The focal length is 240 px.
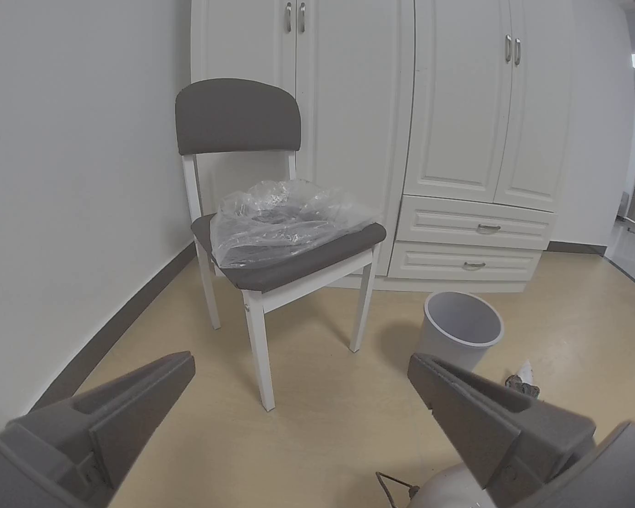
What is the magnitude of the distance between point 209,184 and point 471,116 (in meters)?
1.018

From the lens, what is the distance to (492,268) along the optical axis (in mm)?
968

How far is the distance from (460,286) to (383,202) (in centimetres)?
57.3

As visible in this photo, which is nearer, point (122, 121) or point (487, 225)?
point (122, 121)

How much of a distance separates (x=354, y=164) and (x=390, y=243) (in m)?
0.346

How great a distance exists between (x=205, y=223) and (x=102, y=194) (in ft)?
1.459

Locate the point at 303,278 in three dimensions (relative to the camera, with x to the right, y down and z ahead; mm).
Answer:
(-26, 45, 440)

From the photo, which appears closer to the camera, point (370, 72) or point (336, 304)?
point (370, 72)

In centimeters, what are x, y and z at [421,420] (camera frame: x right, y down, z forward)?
(28.6, 45.0, 54.3)

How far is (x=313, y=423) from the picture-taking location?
21.41 inches

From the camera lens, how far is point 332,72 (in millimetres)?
659

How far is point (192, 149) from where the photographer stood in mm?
519

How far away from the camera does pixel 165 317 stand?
0.821 metres

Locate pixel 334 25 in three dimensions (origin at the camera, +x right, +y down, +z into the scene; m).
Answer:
(0.071, -0.741, 0.578)

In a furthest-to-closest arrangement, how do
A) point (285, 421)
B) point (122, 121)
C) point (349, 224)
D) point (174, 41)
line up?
point (174, 41)
point (122, 121)
point (285, 421)
point (349, 224)

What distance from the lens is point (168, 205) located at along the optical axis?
0.972m

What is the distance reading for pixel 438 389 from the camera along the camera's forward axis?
0.249 feet

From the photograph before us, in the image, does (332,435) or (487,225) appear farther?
(487,225)

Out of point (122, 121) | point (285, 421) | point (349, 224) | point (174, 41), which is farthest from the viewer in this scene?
point (174, 41)

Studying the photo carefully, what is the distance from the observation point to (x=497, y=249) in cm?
92.0

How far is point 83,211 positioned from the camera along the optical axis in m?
0.521

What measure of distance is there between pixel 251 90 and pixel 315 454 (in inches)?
37.95

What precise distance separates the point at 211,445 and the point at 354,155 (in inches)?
37.91
